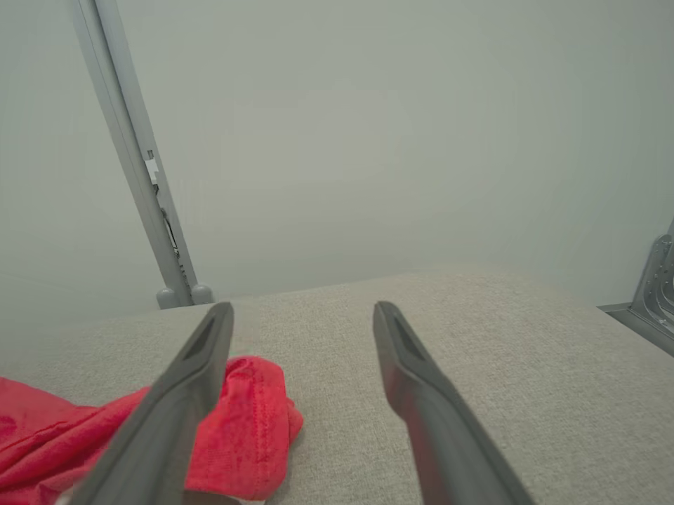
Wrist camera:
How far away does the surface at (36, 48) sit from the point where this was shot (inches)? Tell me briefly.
The depth is 19.3 inches.
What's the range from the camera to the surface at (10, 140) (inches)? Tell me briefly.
It's roughly 20.7 inches from the lens.
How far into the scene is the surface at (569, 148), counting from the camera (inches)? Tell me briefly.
Approximately 27.2 inches.
